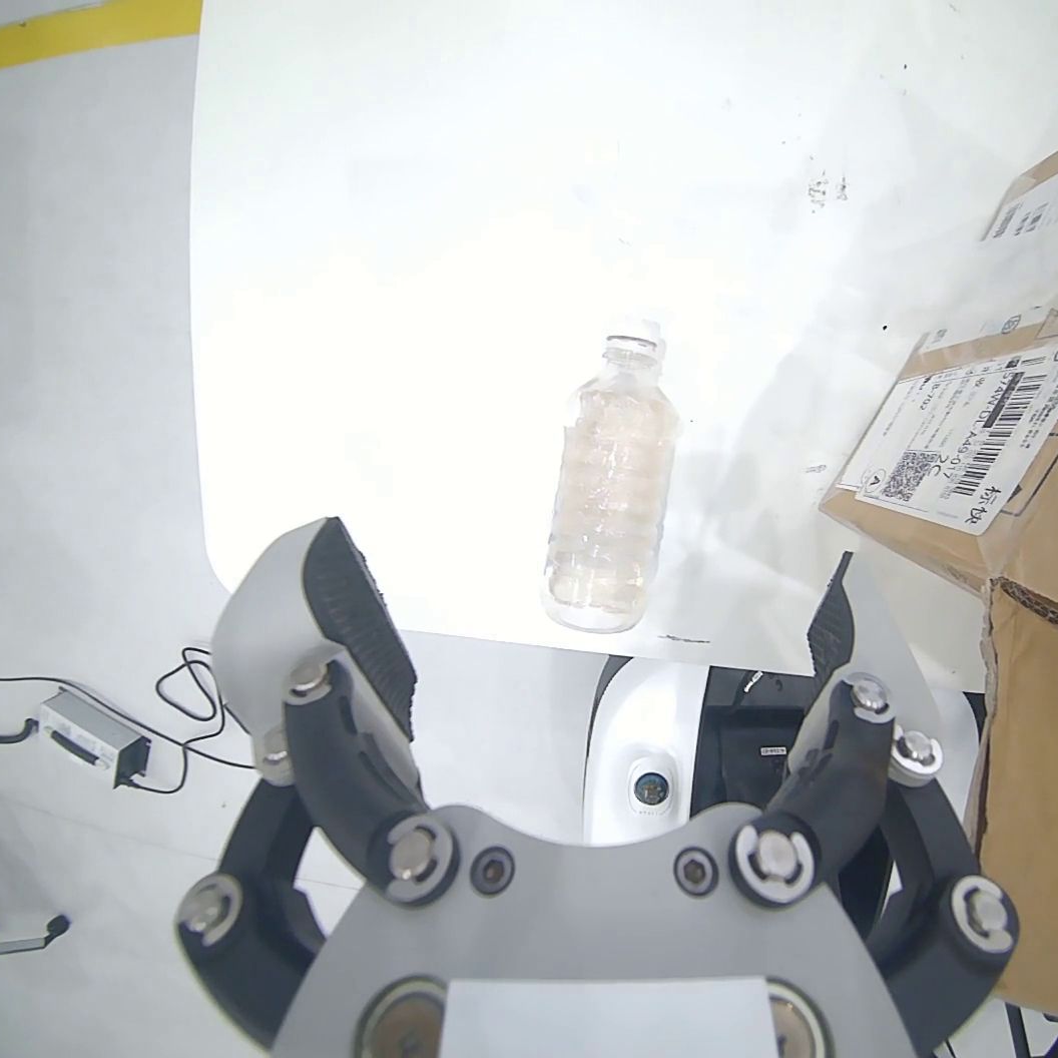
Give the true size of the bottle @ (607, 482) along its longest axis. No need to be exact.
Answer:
20 centimeters
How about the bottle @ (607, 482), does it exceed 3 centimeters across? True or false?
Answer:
true
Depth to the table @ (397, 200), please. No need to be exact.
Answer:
29 centimeters
